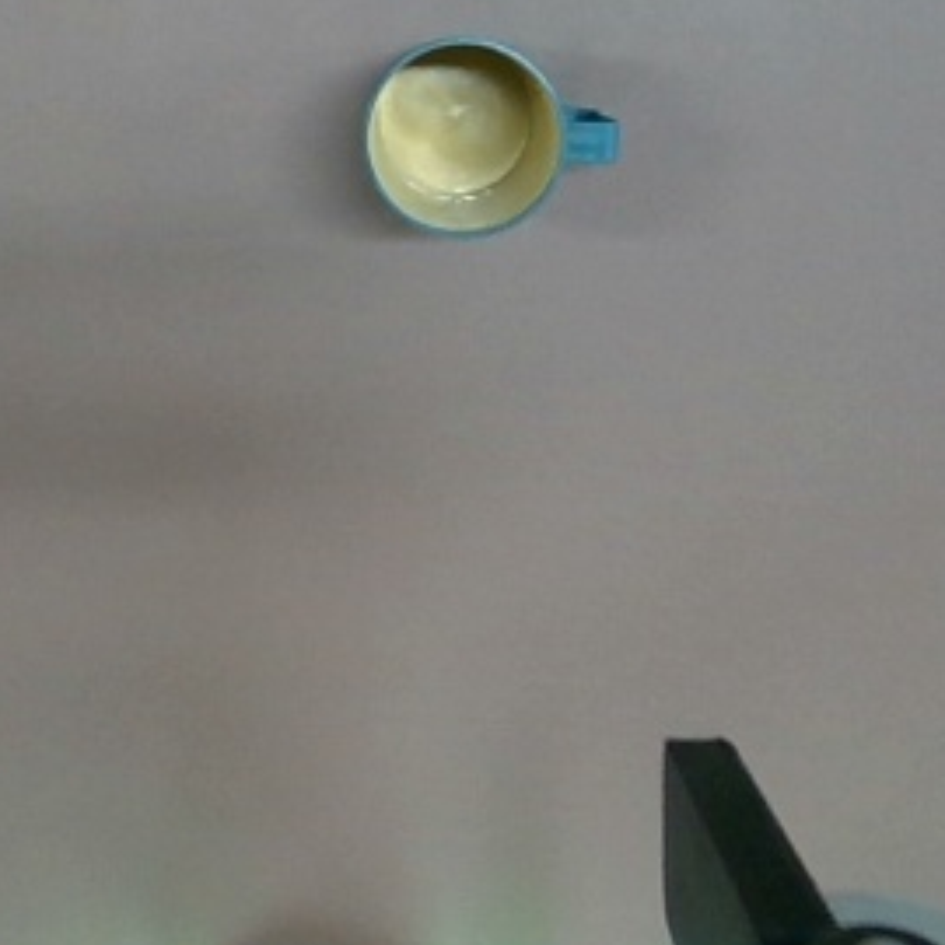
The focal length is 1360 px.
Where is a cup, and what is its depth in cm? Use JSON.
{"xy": [467, 138], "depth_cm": 63.7}
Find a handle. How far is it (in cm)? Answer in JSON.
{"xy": [593, 138], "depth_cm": 61.3}
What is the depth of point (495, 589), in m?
0.684
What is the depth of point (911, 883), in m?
0.707
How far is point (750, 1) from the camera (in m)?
0.622
